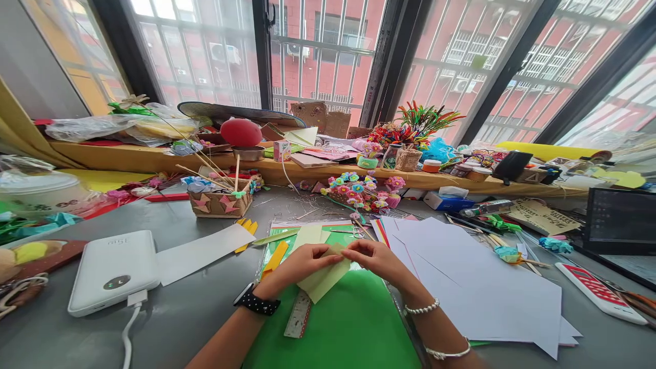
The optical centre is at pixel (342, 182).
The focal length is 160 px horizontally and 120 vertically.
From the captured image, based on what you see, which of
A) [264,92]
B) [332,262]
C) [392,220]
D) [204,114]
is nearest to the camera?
[332,262]

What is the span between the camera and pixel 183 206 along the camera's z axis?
423mm

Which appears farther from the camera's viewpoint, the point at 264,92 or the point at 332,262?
the point at 264,92

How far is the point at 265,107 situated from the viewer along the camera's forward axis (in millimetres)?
997

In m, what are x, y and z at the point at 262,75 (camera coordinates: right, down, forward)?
(-0.448, -0.795, 0.907)

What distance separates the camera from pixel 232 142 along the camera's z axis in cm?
51.2

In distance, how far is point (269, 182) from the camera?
2.085 ft

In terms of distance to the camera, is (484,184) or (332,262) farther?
(484,184)

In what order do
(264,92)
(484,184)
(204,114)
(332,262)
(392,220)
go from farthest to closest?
(264,92), (204,114), (484,184), (392,220), (332,262)

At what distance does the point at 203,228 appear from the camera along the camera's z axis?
0.37 meters

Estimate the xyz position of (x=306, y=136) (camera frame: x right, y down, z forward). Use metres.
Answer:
(-0.193, -0.327, 0.873)

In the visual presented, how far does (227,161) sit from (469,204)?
0.89 metres

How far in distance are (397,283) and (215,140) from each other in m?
0.79

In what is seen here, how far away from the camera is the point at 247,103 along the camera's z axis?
104.9 centimetres

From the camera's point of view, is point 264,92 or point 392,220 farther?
point 264,92

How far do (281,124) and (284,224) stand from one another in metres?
0.80

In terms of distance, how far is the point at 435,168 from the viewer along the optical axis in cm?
64.1

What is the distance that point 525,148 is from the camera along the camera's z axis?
3.573 feet

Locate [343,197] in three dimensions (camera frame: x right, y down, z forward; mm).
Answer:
(4, 70, 538)

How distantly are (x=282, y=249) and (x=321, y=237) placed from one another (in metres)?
0.09

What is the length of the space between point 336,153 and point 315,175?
0.21 metres

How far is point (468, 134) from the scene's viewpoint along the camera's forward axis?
3.835ft

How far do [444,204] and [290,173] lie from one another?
0.57 m
